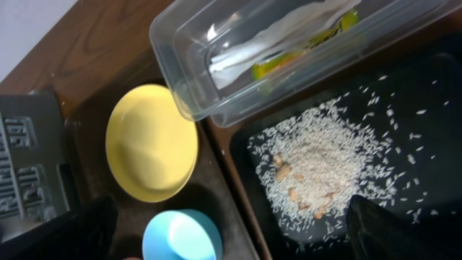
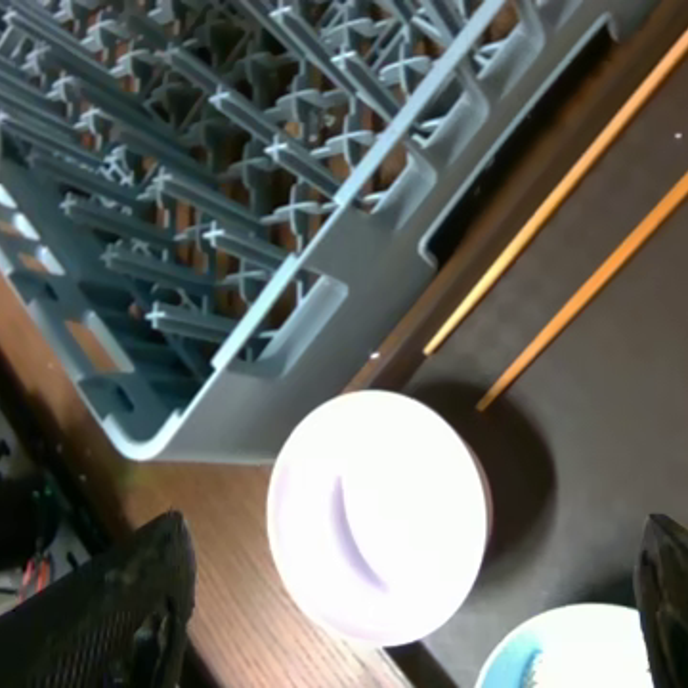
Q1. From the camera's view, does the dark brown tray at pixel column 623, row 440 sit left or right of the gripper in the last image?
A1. right

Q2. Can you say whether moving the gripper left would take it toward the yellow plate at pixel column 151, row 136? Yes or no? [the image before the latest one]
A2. yes

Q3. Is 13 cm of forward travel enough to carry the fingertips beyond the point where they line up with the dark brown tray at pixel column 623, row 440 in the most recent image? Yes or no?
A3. no

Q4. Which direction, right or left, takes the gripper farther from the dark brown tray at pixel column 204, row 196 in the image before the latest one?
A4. right

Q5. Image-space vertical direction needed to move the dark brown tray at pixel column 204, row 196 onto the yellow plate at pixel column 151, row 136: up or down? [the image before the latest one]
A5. up

